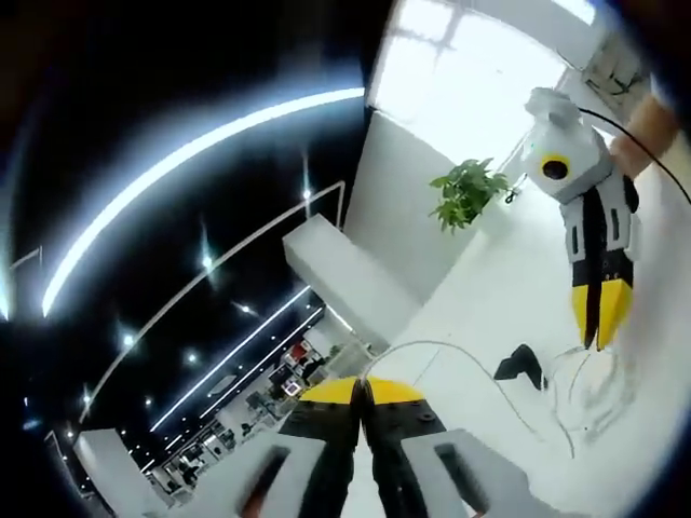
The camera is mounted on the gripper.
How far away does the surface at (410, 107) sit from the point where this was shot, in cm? 177 cm
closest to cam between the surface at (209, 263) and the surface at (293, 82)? the surface at (293, 82)
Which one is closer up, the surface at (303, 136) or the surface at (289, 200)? the surface at (303, 136)
